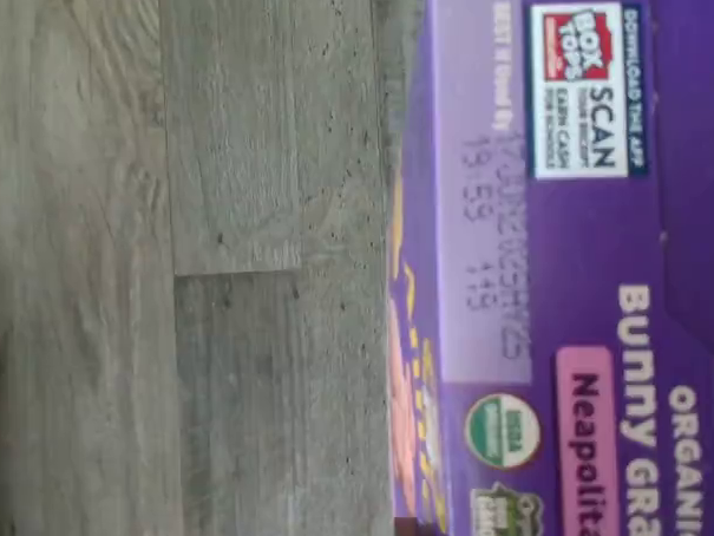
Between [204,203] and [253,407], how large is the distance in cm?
14.0

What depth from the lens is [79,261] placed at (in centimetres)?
47.2

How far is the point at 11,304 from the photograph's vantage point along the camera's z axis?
0.47 metres

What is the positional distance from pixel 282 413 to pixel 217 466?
54 mm

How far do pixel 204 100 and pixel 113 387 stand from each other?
0.20 m

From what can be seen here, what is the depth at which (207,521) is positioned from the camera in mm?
467

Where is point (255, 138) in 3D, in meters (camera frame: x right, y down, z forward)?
(-0.068, -0.087, 0.479)

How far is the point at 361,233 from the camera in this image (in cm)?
47.9

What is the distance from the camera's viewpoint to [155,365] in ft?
1.54

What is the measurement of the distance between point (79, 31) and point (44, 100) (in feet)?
0.17

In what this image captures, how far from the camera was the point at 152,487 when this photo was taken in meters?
0.47

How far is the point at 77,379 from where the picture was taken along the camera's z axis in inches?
18.46

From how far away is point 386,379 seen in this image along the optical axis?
47.6cm

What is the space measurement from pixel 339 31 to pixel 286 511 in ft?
1.06

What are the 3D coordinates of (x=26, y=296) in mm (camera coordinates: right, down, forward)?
(-216, 19, 470)

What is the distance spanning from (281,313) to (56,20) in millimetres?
245

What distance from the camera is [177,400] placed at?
470 mm

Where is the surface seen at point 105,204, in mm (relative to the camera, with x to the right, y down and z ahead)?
(-166, -42, 475)
